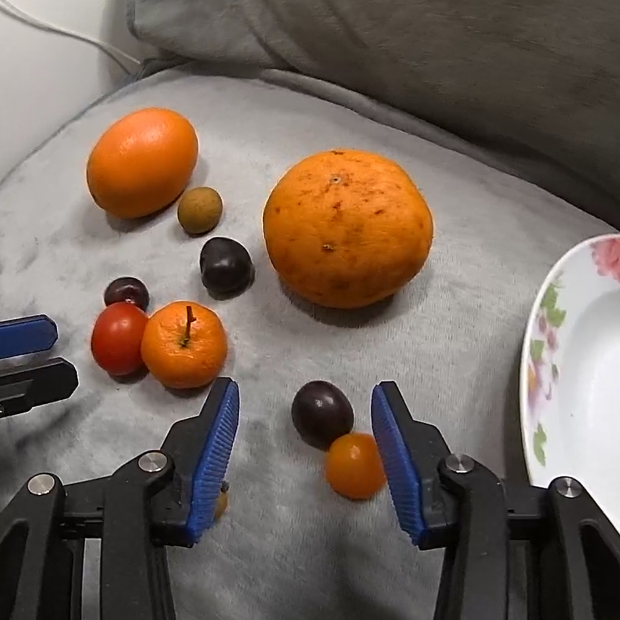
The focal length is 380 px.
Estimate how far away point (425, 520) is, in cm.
6.3
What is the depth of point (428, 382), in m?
0.150
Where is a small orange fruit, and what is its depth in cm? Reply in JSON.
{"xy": [355, 466], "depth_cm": 11.6}
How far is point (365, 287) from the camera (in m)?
0.146
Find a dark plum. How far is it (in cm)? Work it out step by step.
Pixel: (322, 414)
Edge pixels: (297, 431), (344, 394)
Apparent size = sqrt((344 - 297)**2 + (431 - 394)**2) = 60 px
Physical size ~ 2.2 cm
Distance = focal length * physical size / apparent size = 380 * 2.2 / 60 = 13.9 cm
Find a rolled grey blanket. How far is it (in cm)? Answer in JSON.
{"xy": [485, 26], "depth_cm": 15.4}
